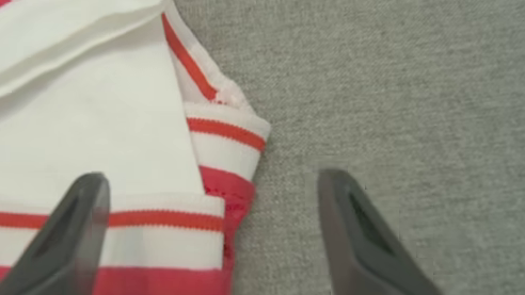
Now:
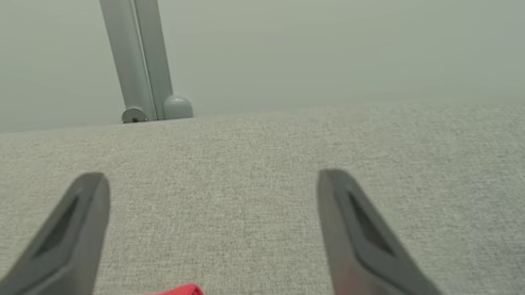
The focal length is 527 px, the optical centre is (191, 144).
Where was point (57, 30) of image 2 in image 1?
out of view
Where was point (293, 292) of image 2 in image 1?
out of view
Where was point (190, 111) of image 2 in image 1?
out of view
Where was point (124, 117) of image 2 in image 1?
out of view
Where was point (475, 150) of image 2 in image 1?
out of view
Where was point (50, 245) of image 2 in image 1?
on the gripper
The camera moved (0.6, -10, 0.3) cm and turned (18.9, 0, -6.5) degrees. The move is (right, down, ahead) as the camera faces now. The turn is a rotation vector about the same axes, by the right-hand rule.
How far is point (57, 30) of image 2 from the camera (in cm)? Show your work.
Same point in image 1: out of view, so can't triangulate
Estimated depth ≈ 69.0 cm
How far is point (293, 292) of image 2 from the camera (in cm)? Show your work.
Same point in image 1: out of view, so can't triangulate
Estimated depth ≈ 23.8 cm
